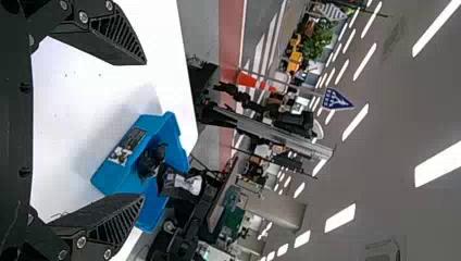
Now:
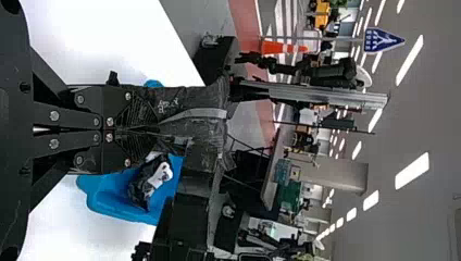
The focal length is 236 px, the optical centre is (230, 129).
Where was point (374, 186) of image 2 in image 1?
[308, 226]
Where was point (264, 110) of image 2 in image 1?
[226, 135]
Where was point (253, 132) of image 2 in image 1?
[211, 153]
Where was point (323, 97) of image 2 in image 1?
[282, 139]
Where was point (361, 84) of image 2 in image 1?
[314, 135]
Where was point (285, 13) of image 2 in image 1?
[264, 52]
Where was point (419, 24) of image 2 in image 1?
[367, 94]
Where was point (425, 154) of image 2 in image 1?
[353, 205]
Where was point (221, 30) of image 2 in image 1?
[206, 55]
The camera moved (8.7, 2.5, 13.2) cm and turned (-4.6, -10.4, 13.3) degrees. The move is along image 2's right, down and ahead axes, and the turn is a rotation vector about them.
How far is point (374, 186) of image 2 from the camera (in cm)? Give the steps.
Same point in image 1: (308, 226)
Lens distortion: small
Without the rotation = (308, 226) rotated by (4.6, 10.4, -13.3) degrees = (376, 186)
Shift in x = 376 - 374 = 2 px, too small to triangulate
Depth by eye ≈ 550.3 cm
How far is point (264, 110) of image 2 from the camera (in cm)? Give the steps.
Same point in image 1: (226, 135)
Lens distortion: small
Without the rotation = (226, 135) rotated by (4.6, 10.4, -13.3) degrees = (268, 112)
Shift in x = 268 - 264 = 4 px, too small to triangulate
Depth by eye ≈ 506.7 cm
